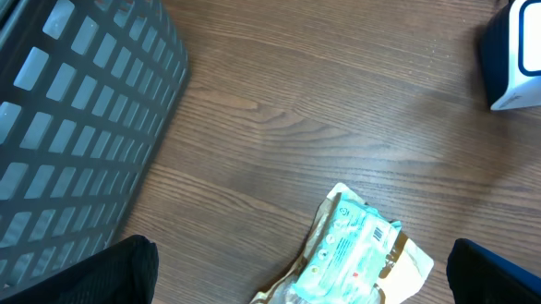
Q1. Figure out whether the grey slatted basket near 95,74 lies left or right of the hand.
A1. Left for the grey slatted basket near 95,74.

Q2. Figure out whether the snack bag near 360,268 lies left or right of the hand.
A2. Right for the snack bag near 360,268.

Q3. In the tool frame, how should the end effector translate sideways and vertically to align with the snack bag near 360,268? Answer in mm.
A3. It's 71 mm right and 195 mm down.

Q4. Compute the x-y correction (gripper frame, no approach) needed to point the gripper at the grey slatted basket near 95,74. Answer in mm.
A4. It's 157 mm left and 22 mm up.

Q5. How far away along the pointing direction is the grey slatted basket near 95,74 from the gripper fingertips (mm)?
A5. 163 mm ahead.

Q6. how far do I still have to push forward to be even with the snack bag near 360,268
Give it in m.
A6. Close to 0.170 m.

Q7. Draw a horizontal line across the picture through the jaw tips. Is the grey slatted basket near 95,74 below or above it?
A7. In the picture, the grey slatted basket near 95,74 is above the jaw tips.

